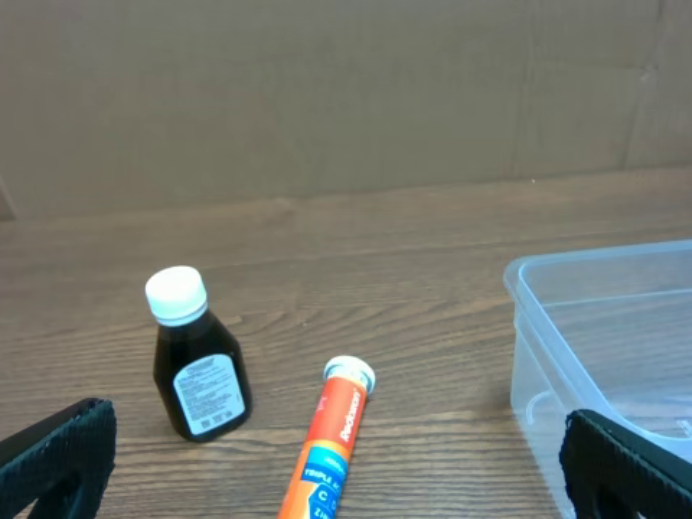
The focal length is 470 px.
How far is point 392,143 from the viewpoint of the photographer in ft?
1.913

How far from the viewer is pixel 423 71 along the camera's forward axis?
0.539m

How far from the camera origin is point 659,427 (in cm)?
27.8

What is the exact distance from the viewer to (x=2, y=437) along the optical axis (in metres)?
0.306

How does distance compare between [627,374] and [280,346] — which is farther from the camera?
[280,346]

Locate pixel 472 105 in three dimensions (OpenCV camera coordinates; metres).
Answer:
(0.151, -0.184, 0.562)

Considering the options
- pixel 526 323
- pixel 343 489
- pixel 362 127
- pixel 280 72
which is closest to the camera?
pixel 526 323

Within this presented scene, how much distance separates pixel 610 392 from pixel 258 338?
254 mm

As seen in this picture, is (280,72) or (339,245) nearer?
(339,245)

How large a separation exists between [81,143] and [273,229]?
266 mm

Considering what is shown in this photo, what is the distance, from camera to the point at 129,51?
0.514 m

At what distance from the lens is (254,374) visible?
34.1 centimetres

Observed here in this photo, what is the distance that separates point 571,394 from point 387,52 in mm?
445

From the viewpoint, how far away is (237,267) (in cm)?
47.4

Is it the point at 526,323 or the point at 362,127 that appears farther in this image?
the point at 362,127

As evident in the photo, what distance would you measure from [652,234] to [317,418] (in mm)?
398

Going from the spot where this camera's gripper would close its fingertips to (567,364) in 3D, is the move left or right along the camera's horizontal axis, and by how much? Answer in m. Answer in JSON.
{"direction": "right", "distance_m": 0.096}

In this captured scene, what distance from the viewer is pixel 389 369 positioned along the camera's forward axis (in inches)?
13.24

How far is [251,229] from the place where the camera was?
543 millimetres

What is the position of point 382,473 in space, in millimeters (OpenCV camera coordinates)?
(21, 122, 266)

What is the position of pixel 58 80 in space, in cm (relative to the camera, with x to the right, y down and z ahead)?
(-33.0, -20.6, 52.7)

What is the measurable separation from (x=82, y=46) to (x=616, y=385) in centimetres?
60.2

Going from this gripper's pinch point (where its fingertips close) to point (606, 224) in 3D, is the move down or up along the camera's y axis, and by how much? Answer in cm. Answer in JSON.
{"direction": "up", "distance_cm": 7.1}

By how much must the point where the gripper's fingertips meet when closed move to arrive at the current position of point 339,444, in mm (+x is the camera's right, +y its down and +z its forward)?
(-1, 67, 159)

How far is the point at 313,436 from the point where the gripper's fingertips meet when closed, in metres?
0.177

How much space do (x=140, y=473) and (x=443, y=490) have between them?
0.582ft

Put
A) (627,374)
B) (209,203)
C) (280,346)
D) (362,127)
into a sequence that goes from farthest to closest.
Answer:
(209,203), (362,127), (280,346), (627,374)
